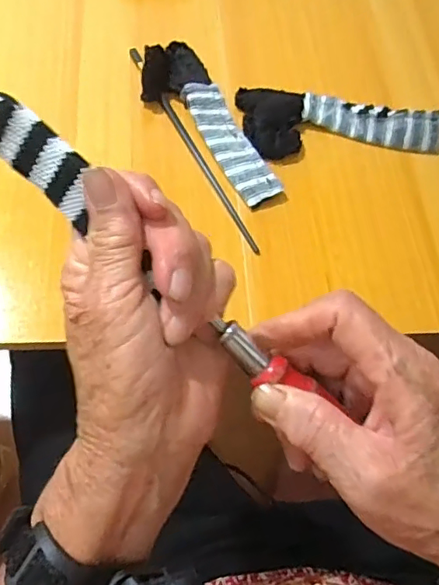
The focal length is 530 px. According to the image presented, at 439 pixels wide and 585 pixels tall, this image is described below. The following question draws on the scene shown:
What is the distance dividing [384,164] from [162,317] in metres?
0.327

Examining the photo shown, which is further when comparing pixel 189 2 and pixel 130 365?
pixel 189 2

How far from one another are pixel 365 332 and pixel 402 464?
5.3 centimetres

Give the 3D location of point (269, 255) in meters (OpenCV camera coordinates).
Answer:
(0.039, -0.030, 0.422)

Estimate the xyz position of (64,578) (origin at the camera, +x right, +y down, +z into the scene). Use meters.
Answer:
(-0.065, 0.119, 0.222)

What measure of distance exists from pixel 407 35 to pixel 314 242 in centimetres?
29.2

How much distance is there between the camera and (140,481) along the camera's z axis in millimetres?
223

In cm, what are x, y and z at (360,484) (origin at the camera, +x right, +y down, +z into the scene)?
(5.4, 7.4, 20.8)

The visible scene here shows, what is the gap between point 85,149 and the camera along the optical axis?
0.448 m

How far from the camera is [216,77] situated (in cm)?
49.0

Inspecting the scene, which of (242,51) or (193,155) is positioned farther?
(242,51)

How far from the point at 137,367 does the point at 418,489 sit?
0.118 m

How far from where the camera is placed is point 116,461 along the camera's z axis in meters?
0.216

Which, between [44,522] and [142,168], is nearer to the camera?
[44,522]

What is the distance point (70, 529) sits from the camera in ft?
0.736

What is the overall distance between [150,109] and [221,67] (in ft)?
0.274

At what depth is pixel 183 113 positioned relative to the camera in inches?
18.63

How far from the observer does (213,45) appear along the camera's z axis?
514mm

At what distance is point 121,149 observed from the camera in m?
0.452

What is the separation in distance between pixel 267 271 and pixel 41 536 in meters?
0.251

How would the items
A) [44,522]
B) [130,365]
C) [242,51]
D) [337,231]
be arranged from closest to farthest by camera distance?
[130,365], [44,522], [337,231], [242,51]

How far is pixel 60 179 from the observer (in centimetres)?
22.2

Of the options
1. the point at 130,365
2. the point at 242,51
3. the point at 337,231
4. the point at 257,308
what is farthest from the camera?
the point at 242,51
